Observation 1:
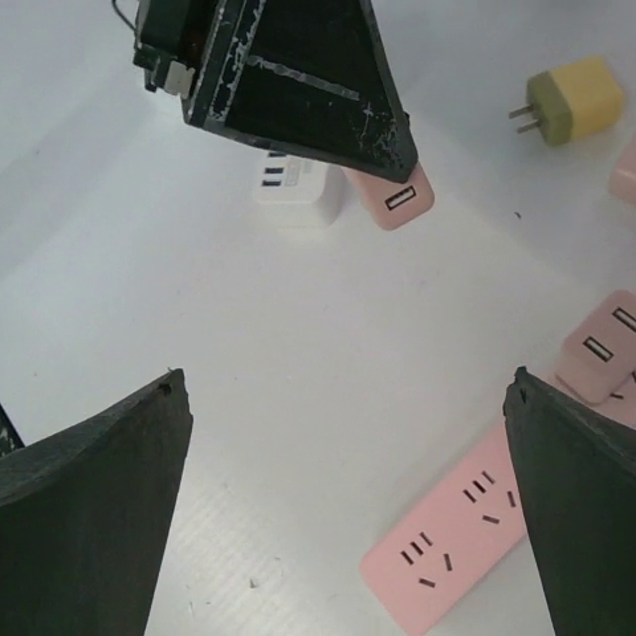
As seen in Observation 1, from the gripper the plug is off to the right.
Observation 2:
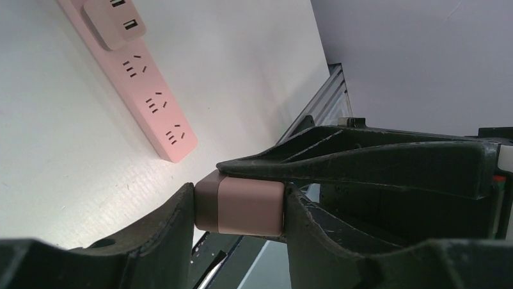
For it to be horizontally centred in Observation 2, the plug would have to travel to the right.
